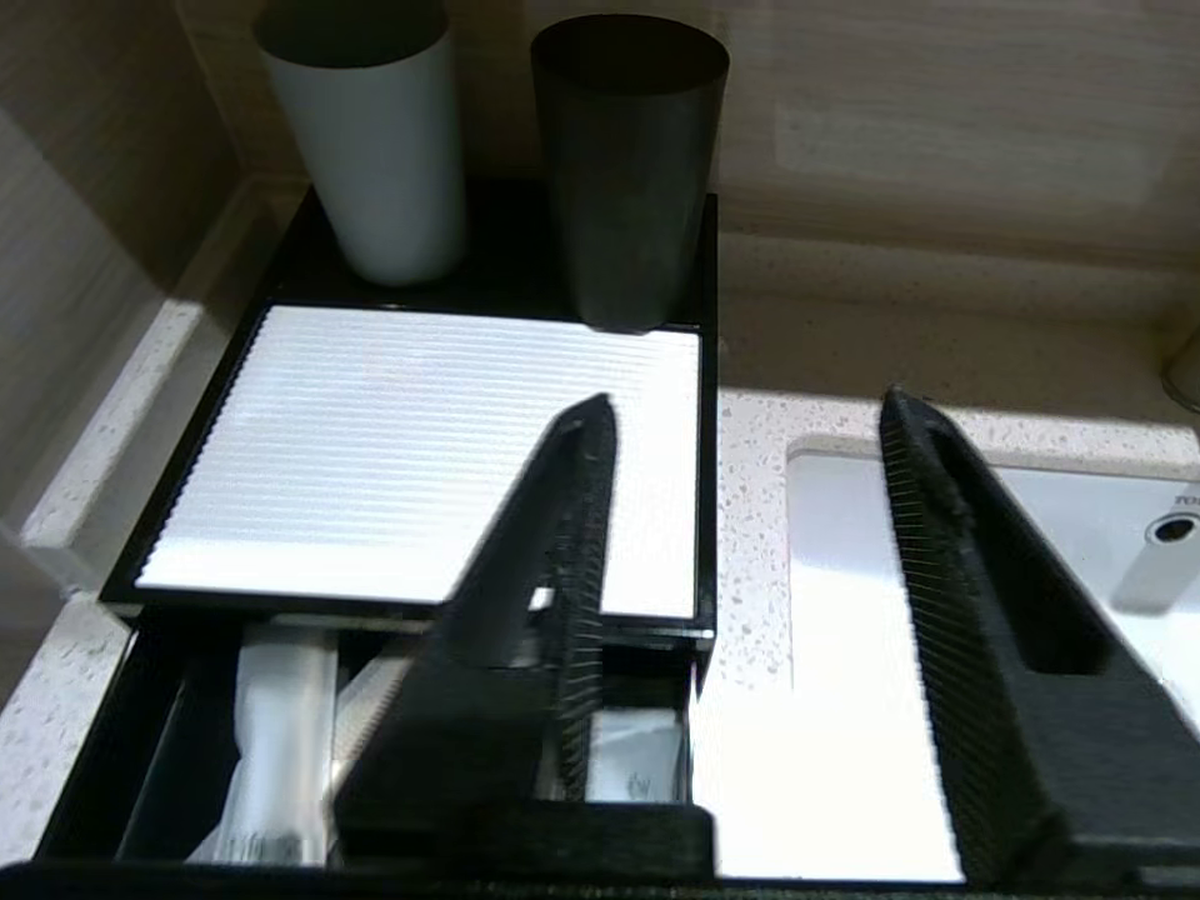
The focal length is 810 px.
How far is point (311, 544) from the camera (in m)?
0.299
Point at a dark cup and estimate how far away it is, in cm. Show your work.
Location: (626, 164)
Edges: (544, 160), (709, 186)
Span in the image = √((709 − 544)² + (186 − 160)²) = 167 px
Physical span ≈ 6.8 cm
Depth = focal length × physical span / span in the image = 810 × 6.8 / 167 = 33.0 cm
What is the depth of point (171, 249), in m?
0.393
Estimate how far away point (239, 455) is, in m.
0.320
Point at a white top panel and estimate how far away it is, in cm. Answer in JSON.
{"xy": [420, 464], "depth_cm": 32.5}
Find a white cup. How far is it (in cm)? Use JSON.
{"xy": [370, 139], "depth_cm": 31.9}
